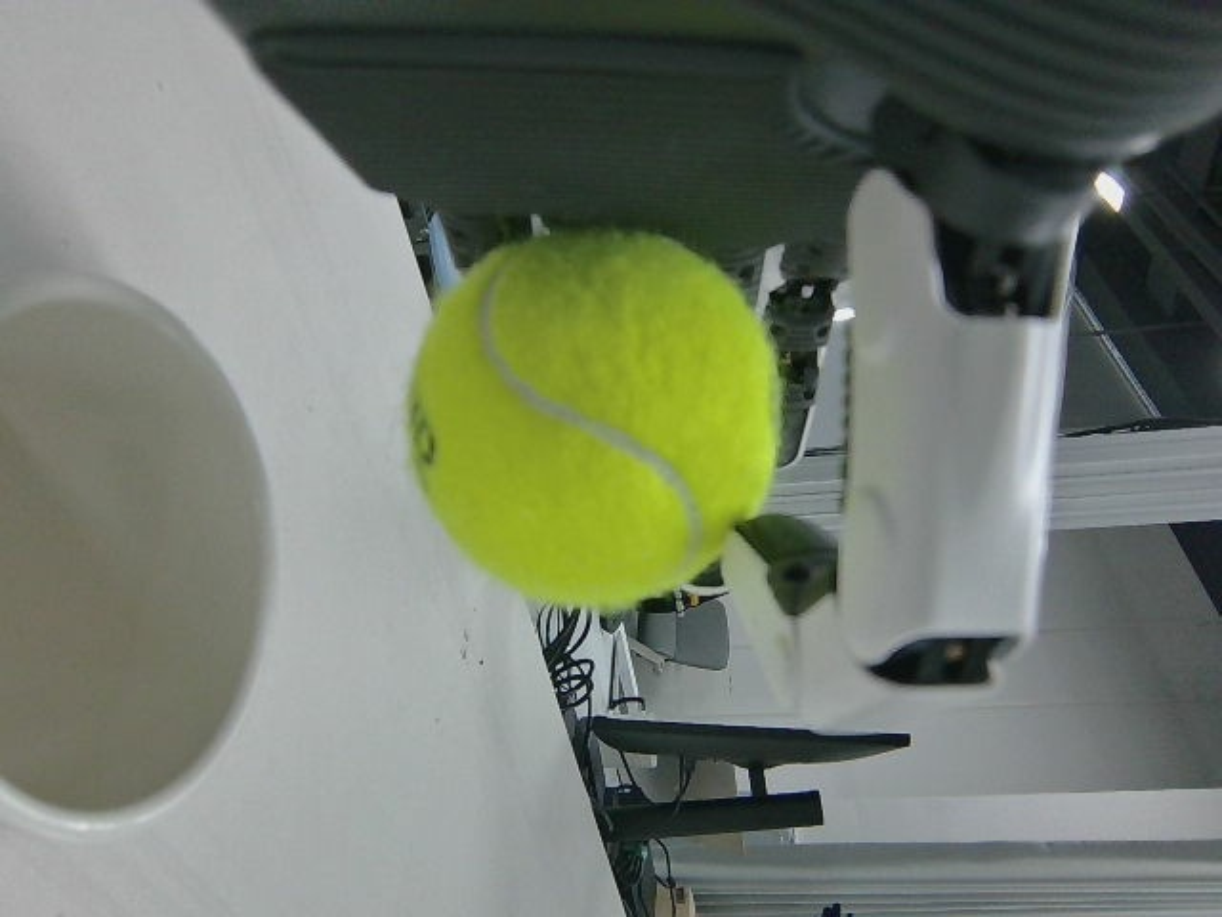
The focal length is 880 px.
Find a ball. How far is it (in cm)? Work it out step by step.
Position in the image: (596, 396)
Edges: (593, 232), (593, 606)
Span in the image = 606 - 232 = 374 px
True span: about 4.8 cm
Distance = focal length * true span / span in the image = 880 * 4.8 / 374 = 11.3 cm
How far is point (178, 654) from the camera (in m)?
0.191
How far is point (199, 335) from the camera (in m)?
0.327
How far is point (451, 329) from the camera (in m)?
0.110
